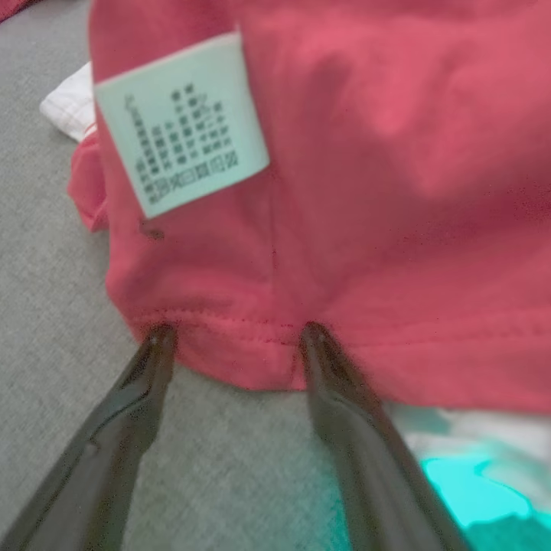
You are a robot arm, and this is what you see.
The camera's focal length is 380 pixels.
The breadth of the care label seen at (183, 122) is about 2.9 cm.
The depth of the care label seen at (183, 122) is 7.4 cm.
